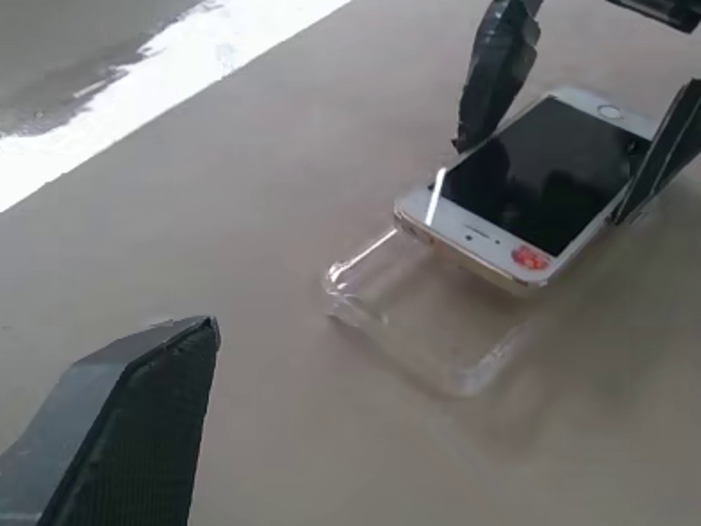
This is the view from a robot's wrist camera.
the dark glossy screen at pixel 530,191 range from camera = 23.4 centimeters
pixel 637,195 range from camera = 22.9 centimeters
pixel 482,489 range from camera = 17.5 centimeters
